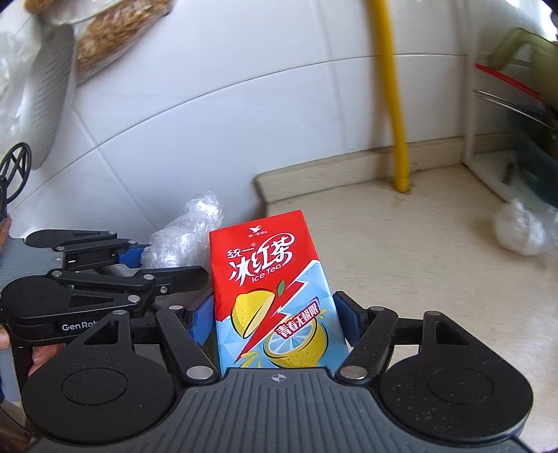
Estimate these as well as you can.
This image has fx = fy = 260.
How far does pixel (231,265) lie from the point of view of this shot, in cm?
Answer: 13.9 centimetres.
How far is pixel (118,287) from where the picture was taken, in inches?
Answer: 5.2 inches.
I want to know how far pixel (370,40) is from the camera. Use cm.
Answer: 21.5 centimetres.
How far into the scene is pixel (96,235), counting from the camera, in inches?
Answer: 7.4 inches.
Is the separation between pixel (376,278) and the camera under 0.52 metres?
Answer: Yes.
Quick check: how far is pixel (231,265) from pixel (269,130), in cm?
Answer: 22.3 centimetres.
